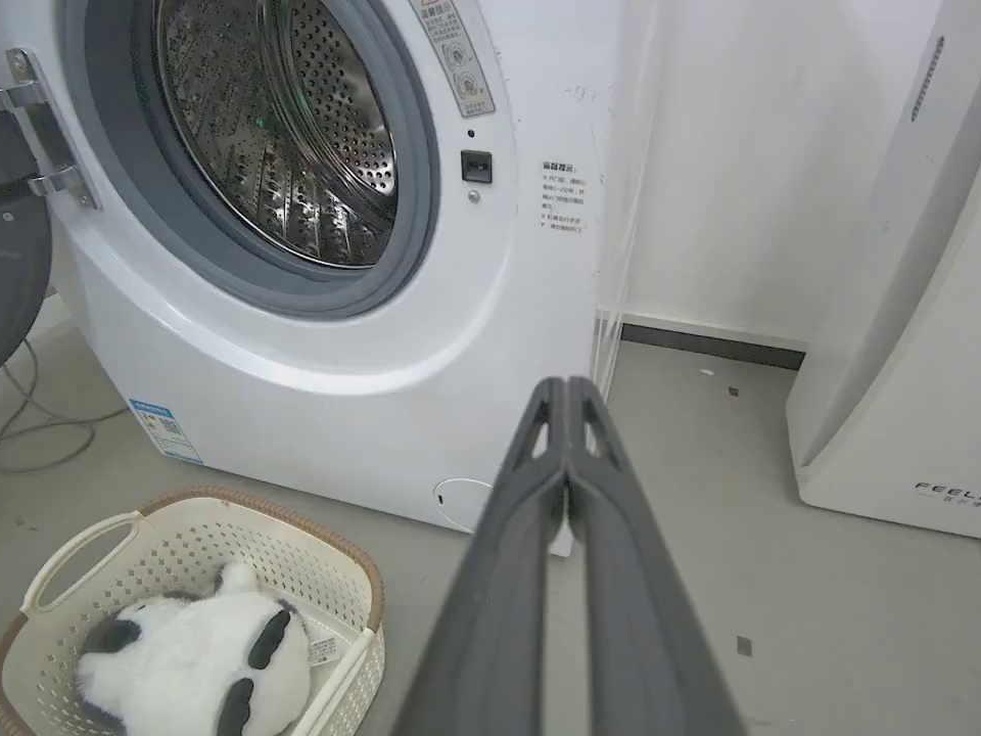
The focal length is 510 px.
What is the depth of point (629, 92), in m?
0.35
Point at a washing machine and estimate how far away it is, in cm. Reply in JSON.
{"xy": [193, 141], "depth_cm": 52.5}
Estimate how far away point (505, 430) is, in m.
0.50
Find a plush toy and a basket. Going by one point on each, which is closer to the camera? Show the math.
Plush toy: pixel (193, 662), depth: about 41.8 cm
Basket: pixel (206, 527), depth: about 55.1 cm
Depths: 41.8 < 55.1
Answer: plush toy
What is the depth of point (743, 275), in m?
0.89
